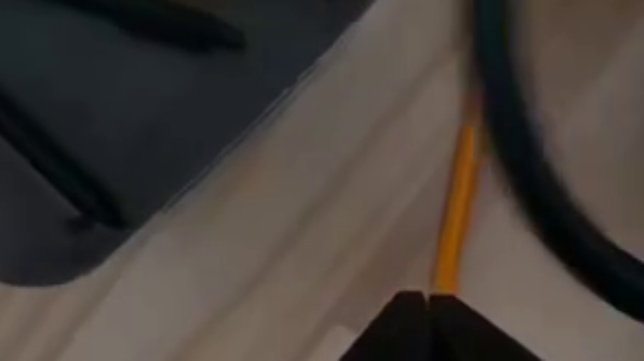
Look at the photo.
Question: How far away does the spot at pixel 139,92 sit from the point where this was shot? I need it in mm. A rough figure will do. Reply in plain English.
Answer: About 259 mm.

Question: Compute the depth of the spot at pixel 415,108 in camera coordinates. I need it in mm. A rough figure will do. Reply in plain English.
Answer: Maybe 259 mm.

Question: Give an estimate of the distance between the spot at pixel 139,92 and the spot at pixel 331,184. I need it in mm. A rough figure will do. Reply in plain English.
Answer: 76 mm or so.

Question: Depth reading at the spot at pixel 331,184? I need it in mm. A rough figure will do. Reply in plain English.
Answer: Maybe 258 mm.

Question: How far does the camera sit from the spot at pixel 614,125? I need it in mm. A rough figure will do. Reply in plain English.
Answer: Around 258 mm.

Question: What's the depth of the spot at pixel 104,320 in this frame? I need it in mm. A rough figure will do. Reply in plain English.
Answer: The camera is 256 mm from the spot at pixel 104,320.

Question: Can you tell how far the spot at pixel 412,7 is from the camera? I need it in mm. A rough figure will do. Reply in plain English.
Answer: It's roughly 260 mm from the lens.

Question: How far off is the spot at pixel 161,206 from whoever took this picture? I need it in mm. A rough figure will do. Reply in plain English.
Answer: Estimated at 258 mm.

